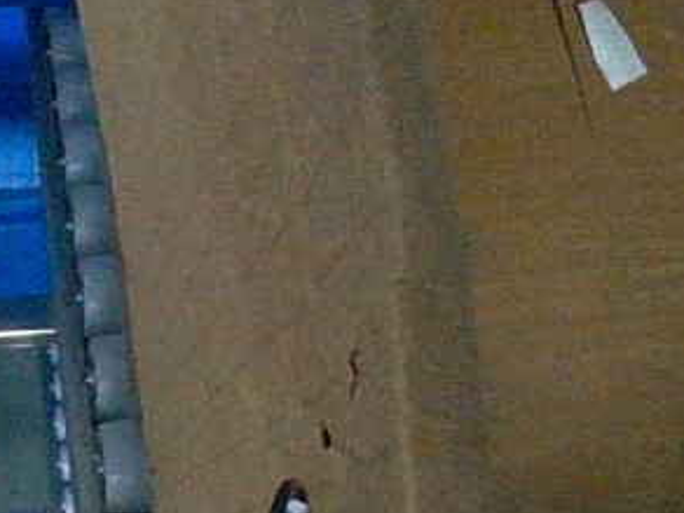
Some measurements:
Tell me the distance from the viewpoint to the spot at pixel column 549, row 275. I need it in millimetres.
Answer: about 289 millimetres
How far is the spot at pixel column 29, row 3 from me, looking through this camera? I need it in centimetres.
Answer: about 44 centimetres
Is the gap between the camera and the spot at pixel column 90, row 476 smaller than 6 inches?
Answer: no
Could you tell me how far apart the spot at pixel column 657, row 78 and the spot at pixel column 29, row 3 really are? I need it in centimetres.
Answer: about 28 centimetres
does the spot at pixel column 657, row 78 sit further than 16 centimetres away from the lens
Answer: yes
